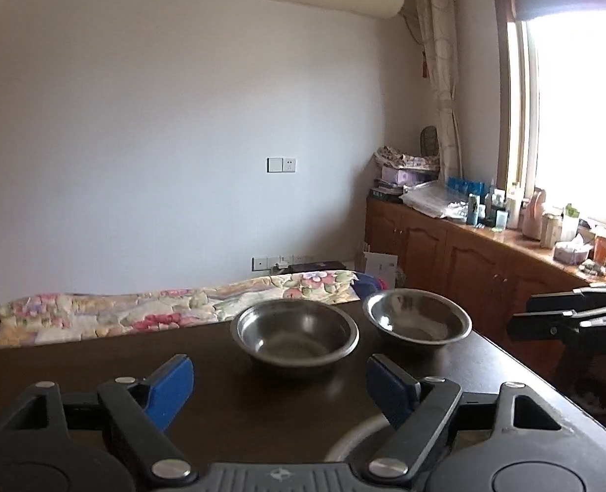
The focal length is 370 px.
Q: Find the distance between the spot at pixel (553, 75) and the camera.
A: approx. 1.47 m
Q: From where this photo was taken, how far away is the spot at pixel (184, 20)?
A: approx. 1.68 m
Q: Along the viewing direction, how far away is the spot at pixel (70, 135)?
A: approx. 1.64 m
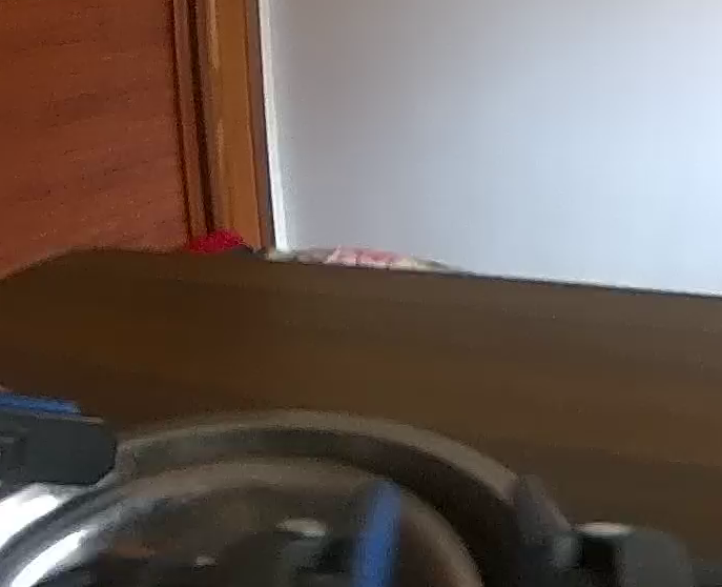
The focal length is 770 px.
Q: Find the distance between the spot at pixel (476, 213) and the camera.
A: approx. 2.29 m
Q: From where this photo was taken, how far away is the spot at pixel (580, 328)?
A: approx. 0.40 m
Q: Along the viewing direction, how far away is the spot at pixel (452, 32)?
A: approx. 2.14 m
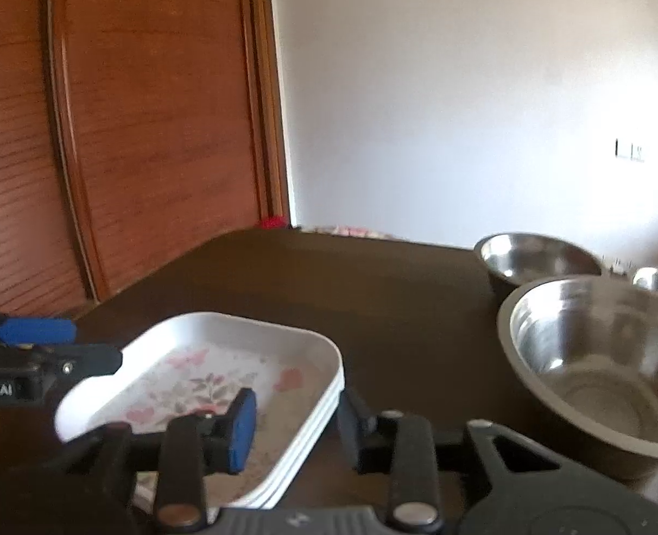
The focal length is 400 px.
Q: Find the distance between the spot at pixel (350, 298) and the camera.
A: approx. 0.38 m
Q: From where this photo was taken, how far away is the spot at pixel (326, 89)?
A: approx. 2.16 m
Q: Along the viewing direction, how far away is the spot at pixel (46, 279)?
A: approx. 0.74 m
